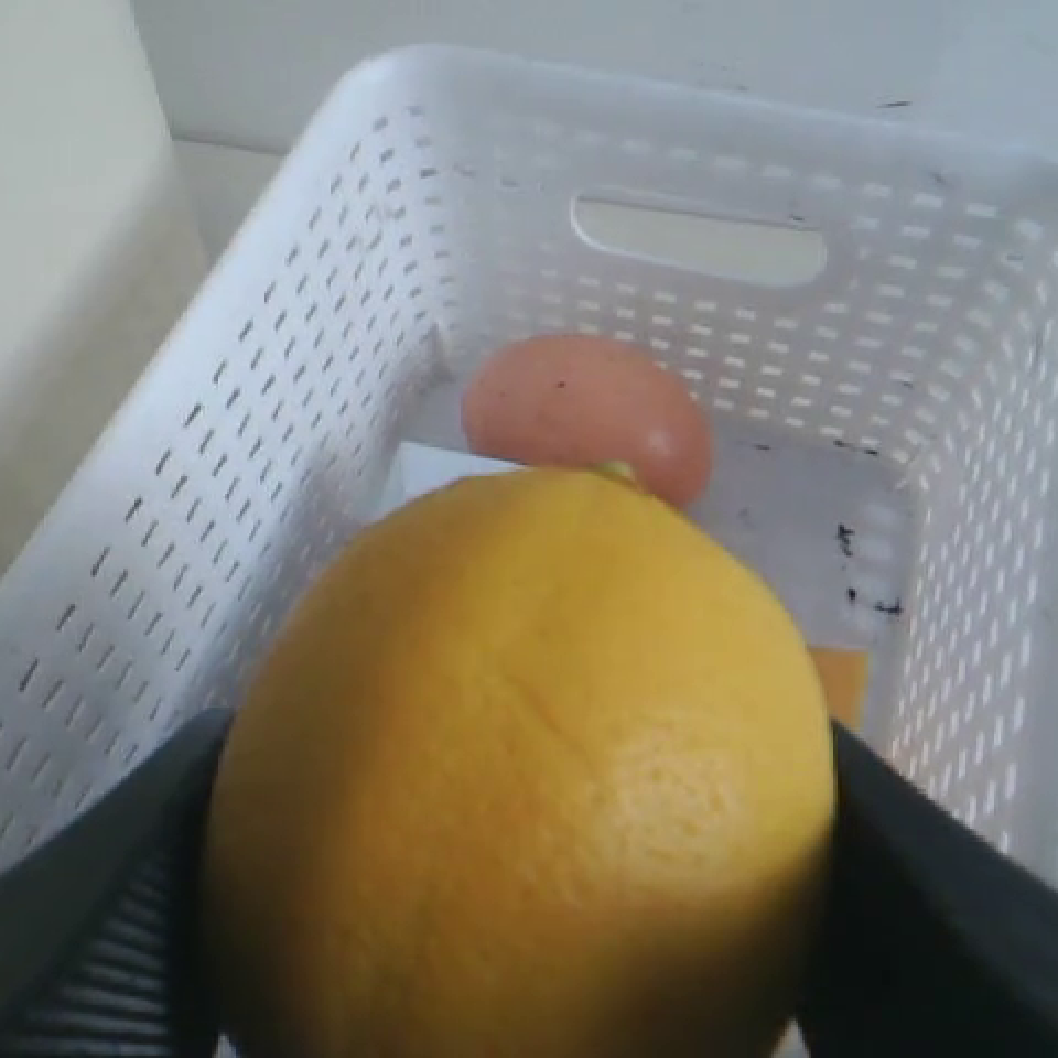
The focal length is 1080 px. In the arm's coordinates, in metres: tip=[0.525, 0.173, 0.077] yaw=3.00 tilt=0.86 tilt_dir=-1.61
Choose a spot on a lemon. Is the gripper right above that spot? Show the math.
Lemon: at (523, 772)
Where the gripper would land: (521, 791)
Offset right in the image: about 0.003 m
Offset up in the image: about -0.009 m
Image right, in the arm's axes = (cos(yaw), sin(yaw)) = (cos(3.00), sin(3.00)) = (-0.990, 0.141)
Image up, in the arm's axes = (-sin(yaw), cos(yaw)) = (-0.141, -0.990)
Move = offset right * image right + offset up * image up = 0.003 * (-0.990, 0.141) + (-0.009) * (-0.141, -0.990) = (-0.002, 0.009) m
New position = tip + move = (0.525, 0.173) + (-0.002, 0.009) = (0.523, 0.182) m
Distance to move = sqrt((-0.002)^2 + 0.009^2) = 0.009 m
Lined up (within 0.02 m)? 0.009 < 0.02, so yes
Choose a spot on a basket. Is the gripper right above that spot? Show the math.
Basket: at (250, 441)
Where the gripper would land: (521, 791)
Offset right in the image: about -0.055 m
Offset up in the image: about 0.077 m
Image right, in the arm's axes = (cos(yaw), sin(yaw)) = (cos(3.00), sin(3.00)) = (-0.990, 0.141)
Image up, in the arm's axes = (-sin(yaw), cos(yaw)) = (-0.141, -0.990)
Move = offset right * image right + offset up * image up = -0.055 * (-0.990, 0.141) + 0.077 * (-0.141, -0.990) = (0.044, -0.084) m
New position = tip + move = (0.525, 0.173) + (0.044, -0.084) = (0.569, 0.089) m
Distance to move = sqrt(0.044^2 + (-0.084)^2) = 0.095 m
Lined up (within 0.02 m)? 0.095 >= 0.02, so no
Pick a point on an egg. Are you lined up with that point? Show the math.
Egg: at (583, 411)
Where the gripper would land: (521, 791)
Offset right in the image: about 0.007 m
Offset up in the image: about 0.096 m
Image right, in the arm's axes = (cos(yaw), sin(yaw)) = (cos(3.00), sin(3.00)) = (-0.990, 0.141)
Image up, in the arm's axes = (-sin(yaw), cos(yaw)) = (-0.141, -0.990)
Move = offset right * image right + offset up * image up = 0.007 * (-0.990, 0.141) + 0.096 * (-0.141, -0.990) = (-0.020, -0.094) m
New position = tip + move = (0.525, 0.173) + (-0.020, -0.094) = (0.505, 0.079) m
Distance to move = sqrt((-0.020)^2 + (-0.094)^2) = 0.096 m
Lined up (within 0.02 m)? 0.096 >= 0.02, so no
